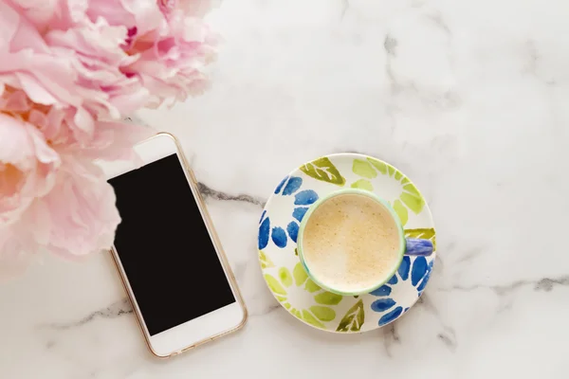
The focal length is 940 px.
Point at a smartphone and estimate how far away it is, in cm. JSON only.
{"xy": [172, 252], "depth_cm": 64.6}
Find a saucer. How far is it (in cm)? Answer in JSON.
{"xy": [290, 263], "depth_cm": 63.6}
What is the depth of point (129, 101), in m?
0.427
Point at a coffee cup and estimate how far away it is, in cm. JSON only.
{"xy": [354, 242], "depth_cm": 62.4}
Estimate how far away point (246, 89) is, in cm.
64.2
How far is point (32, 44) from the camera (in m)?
0.420
